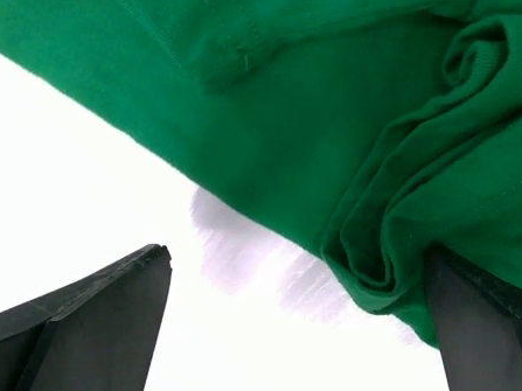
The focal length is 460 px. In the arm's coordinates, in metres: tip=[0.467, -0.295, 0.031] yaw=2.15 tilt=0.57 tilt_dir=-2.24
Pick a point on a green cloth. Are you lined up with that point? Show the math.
Green cloth: at (388, 85)
Going straight down, the gripper lands at: (297, 250)
Error right in the picture ~ 0.028 m
Error up in the picture ~ 0.053 m
Picture right, in the arm's axes = (cos(yaw), sin(yaw)) = (cos(2.15), sin(2.15)) = (-0.547, 0.837)
Picture up, in the arm's axes = (-sin(yaw), cos(yaw)) = (-0.837, -0.547)
Move = error right * picture right + error up * picture up = 0.028 * (-0.547, 0.837) + 0.053 * (-0.837, -0.547) = (-0.060, -0.006) m
Goal = tip + move = (0.467, -0.295) + (-0.060, -0.006) = (0.407, -0.301) m
Length of the move = sqrt((-0.060)**2 + (-0.006)**2) = 0.060 m
Lined up (within 0.02 m)? 0.060 >= 0.02, so no
